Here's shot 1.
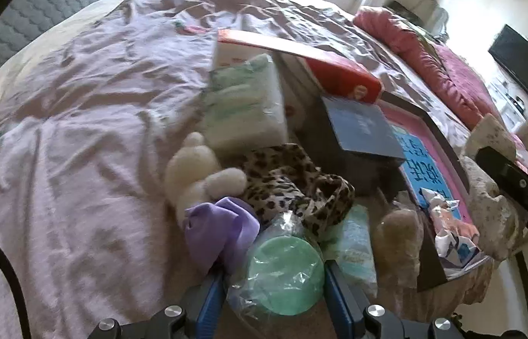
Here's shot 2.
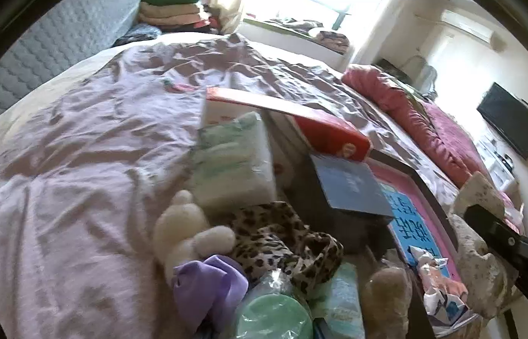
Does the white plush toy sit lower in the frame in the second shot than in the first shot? yes
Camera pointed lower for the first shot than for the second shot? yes
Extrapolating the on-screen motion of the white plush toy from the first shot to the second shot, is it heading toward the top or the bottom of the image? the bottom
